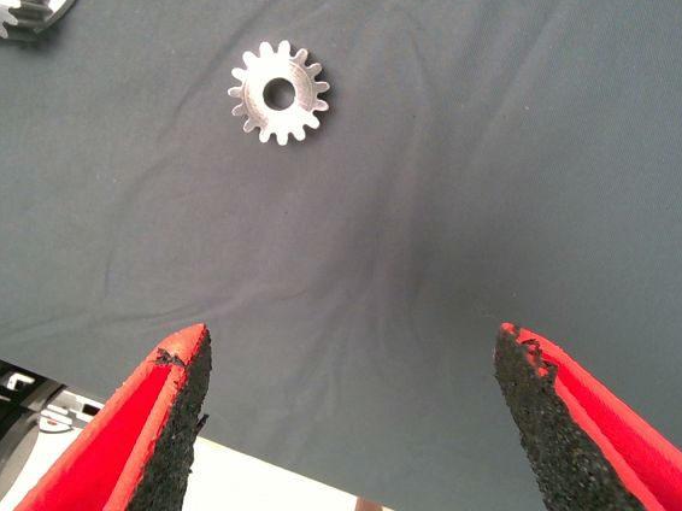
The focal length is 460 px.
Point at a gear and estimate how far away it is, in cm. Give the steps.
Position in the image: (274, 65)
Edge pixels: (242, 57), (313, 128)
Size in pixels = √((313 - 242)² + (128 - 57)²) = 100 px
Real size ≈ 5.2 cm
Distance = focal length · real size / size in pixels = 460 · 5.2 / 100 = 23.9 cm
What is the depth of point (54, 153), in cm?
26.8
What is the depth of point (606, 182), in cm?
26.1
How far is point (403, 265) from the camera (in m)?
0.282
